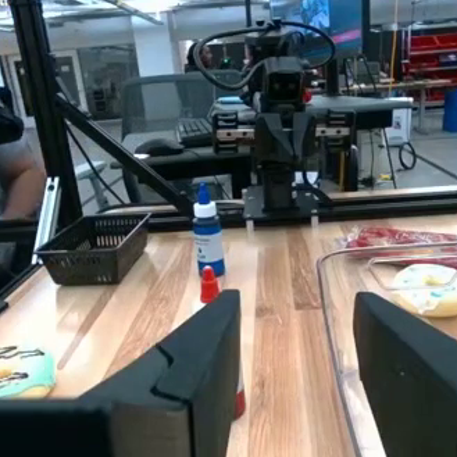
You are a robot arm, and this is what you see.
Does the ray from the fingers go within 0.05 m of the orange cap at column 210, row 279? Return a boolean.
false
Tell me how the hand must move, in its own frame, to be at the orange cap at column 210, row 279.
left by 0.045 m; down by 0.094 m; forward by 0.206 m
